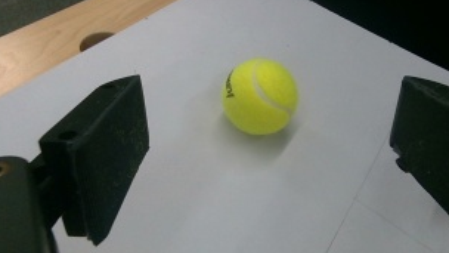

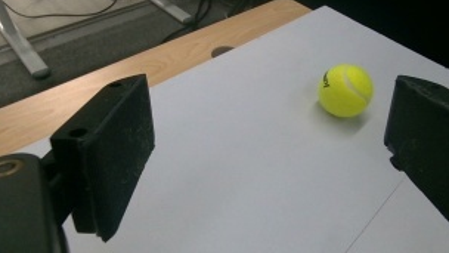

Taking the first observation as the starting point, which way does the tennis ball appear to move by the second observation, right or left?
Right
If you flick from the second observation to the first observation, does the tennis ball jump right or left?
Left
